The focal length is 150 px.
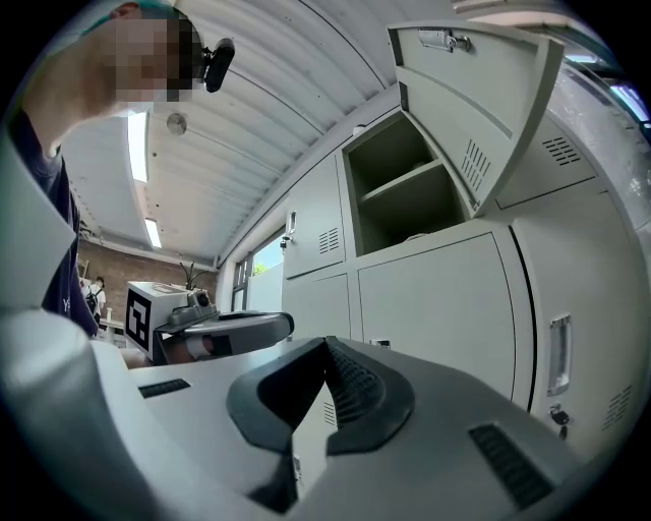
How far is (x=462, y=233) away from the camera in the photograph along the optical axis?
205 mm

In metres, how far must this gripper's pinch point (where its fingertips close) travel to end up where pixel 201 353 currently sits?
0.117

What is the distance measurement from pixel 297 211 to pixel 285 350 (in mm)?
567

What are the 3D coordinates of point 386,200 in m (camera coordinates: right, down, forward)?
(0.182, -0.185, 0.439)

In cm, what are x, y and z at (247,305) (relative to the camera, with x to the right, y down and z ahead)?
(-152.4, 86.0, 271.3)

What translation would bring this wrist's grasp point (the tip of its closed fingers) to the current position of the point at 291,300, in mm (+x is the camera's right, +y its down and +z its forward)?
(-108, 75, 376)

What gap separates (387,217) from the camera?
1.719ft

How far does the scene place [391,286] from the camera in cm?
27.7

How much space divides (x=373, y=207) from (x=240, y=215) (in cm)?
266.4

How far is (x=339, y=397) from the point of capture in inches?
3.16

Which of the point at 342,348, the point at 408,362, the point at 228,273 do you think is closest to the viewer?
the point at 408,362

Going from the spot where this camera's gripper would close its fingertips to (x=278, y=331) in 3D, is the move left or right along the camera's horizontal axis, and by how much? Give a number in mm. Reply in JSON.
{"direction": "left", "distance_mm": 39}

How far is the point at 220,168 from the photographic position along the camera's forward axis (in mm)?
1513

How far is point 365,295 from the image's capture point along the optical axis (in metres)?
0.310

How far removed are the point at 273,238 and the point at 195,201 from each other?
1446 mm

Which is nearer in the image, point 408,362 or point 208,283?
point 408,362

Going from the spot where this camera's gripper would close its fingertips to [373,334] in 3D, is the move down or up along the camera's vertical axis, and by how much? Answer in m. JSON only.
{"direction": "down", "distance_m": 0.090}

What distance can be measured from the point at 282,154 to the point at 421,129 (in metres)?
1.680

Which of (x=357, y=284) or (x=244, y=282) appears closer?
(x=357, y=284)

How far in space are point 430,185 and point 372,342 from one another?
0.440 meters

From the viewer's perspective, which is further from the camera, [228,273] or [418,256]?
[228,273]

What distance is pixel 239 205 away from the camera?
220.0 centimetres

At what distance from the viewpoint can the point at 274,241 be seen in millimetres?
2684

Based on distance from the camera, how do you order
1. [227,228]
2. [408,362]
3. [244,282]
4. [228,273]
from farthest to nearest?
1. [228,273]
2. [244,282]
3. [227,228]
4. [408,362]

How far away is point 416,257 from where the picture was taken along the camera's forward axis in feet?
0.835

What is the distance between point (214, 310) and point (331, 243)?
12.31 inches

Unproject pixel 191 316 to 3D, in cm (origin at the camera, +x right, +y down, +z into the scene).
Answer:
(-14.6, 6.1, 13.0)
